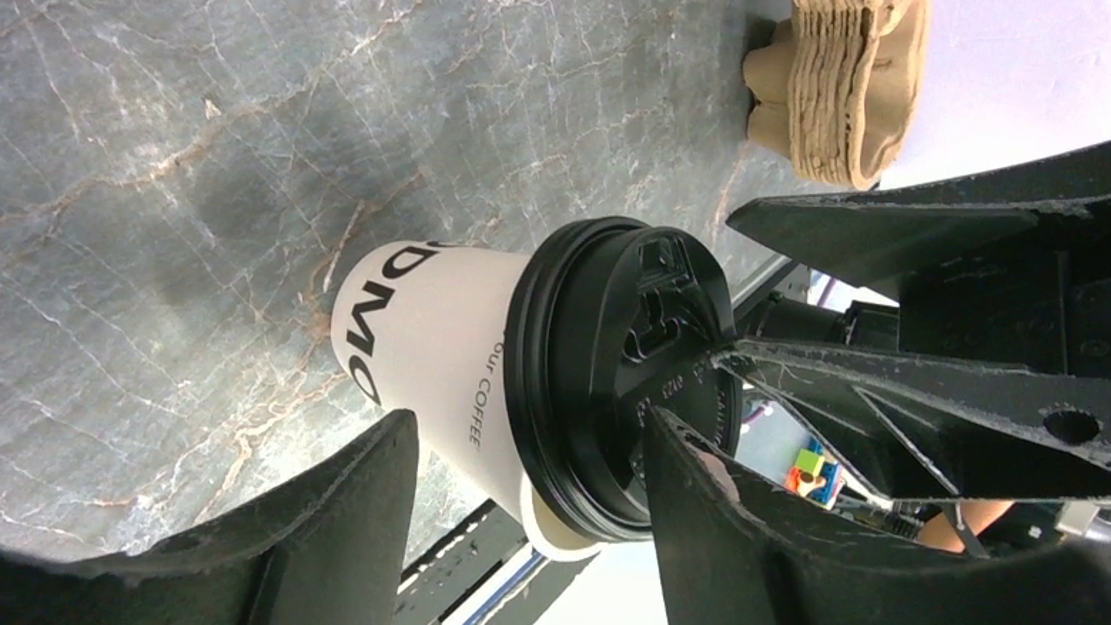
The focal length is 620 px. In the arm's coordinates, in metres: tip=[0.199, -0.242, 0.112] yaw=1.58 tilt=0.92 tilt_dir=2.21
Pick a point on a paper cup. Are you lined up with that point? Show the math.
Paper cup: pixel (427, 291)
Spot straight below the gripper: (528, 421)
Gap right in the picture ≈ 0.010 m (measured in the arm's xy plane; from this camera angle, the point appears left of the landing spot)
Gap up in the picture ≈ 0.019 m
Picture right, in the arm's axes = (cos(yaw), sin(yaw)) = (cos(1.58), sin(1.58)) = (-0.009, 1.000)
Picture up, in the arm's axes = (-sin(yaw), cos(yaw)) = (-1.000, -0.009)
Move = gap right × picture right + gap up × picture up = 0.010 × (-0.009, 1.000) + 0.019 × (-1.000, -0.009) = (-0.019, 0.010) m
Target = tip + move = (0.199, -0.242) + (-0.019, 0.010) = (0.180, -0.232) m
Length of the move = √((-0.019)² + 0.010²) = 0.021 m
Lined up (within 0.02 m)? 0.021 ≥ 0.02, so no
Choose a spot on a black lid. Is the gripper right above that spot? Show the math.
Black lid: pixel (621, 306)
Spot straight below the gripper: (528, 421)
Gap right in the picture ≈ 0.017 m
Gap up in the picture ≈ 0.028 m
Picture right, in the arm's axes = (cos(yaw), sin(yaw)) = (cos(1.58), sin(1.58)) = (-0.009, 1.000)
Picture up, in the arm's axes = (-sin(yaw), cos(yaw)) = (-1.000, -0.009)
Move = gap right × picture right + gap up × picture up = 0.017 × (-0.009, 1.000) + 0.028 × (-1.000, -0.009) = (-0.028, 0.017) m
Target = tip + move = (0.199, -0.242) + (-0.028, 0.017) = (0.171, -0.225) m
Length of the move = √((-0.028)² + 0.017²) = 0.033 m
Lined up (within 0.02 m)? 0.033 ≥ 0.02, so no
